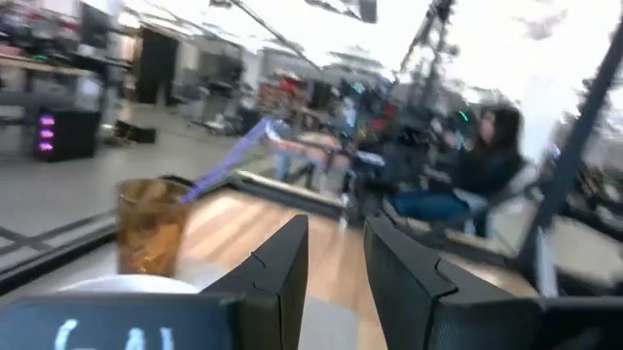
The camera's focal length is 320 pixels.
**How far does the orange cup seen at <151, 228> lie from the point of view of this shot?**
0.36 m

